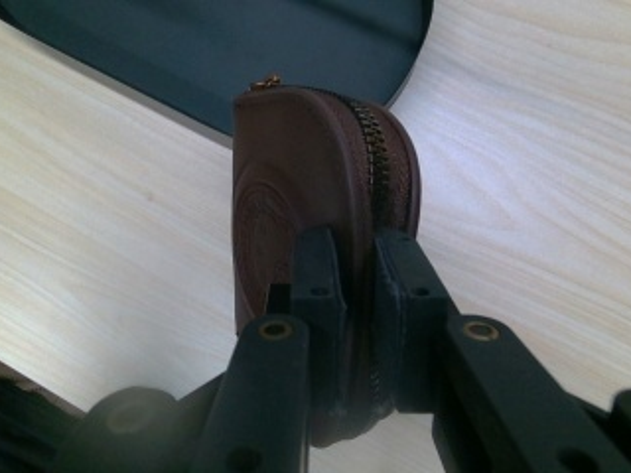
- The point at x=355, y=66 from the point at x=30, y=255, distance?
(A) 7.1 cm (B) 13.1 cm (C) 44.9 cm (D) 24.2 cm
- (D) 24.2 cm
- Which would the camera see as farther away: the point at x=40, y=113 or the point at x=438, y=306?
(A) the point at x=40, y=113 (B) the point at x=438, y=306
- (A) the point at x=40, y=113
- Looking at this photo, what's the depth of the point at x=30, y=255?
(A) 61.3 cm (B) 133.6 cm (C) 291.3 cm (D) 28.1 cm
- (D) 28.1 cm
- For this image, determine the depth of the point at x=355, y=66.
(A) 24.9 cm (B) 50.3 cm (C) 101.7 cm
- (A) 24.9 cm
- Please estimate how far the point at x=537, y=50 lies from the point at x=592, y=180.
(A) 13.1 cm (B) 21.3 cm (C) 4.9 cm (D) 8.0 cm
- (D) 8.0 cm
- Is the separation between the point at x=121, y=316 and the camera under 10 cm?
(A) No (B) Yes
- (A) No
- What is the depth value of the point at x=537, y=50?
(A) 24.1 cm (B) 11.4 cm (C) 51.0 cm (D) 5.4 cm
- (A) 24.1 cm
